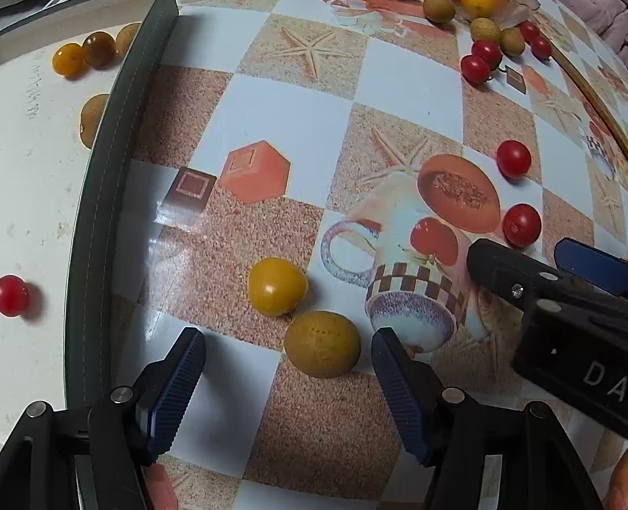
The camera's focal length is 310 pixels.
Length of the straight line joining the surface at (148, 20) and the surface at (370, 161)?
about 14.1 centimeters
What is the distance between the camera and the surface at (492, 28)?
about 16.2 centimeters
At what distance from the camera does the surface at (531, 423) appear?
about 6.0 centimeters
How far back from the lens is the surface at (148, 20)?
about 11.4 centimeters
Out of the surface at (511, 191) and the surface at (236, 280), which one is the farther away?
the surface at (511, 191)
What's the straight distance from the surface at (511, 191) over to the surface at (492, 28)?
about 13.3 centimeters
